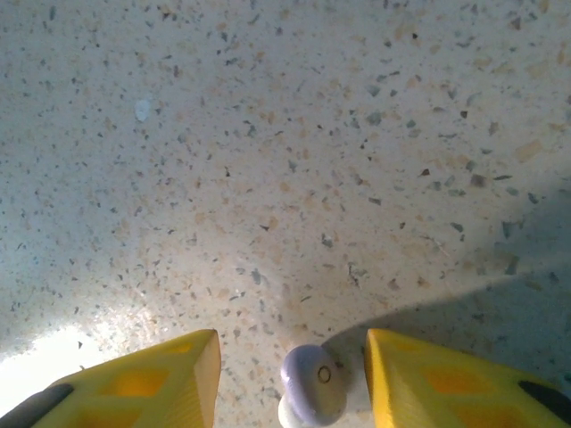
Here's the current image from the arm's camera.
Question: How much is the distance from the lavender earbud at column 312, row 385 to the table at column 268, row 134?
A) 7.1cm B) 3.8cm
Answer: A) 7.1cm

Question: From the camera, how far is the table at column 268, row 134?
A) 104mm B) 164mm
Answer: A) 104mm

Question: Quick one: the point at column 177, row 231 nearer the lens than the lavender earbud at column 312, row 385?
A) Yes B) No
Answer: B) No

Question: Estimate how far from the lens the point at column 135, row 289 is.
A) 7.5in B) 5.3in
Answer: B) 5.3in

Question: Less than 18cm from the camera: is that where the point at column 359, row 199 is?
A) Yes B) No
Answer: A) Yes

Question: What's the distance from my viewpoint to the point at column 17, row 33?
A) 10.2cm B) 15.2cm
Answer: B) 15.2cm

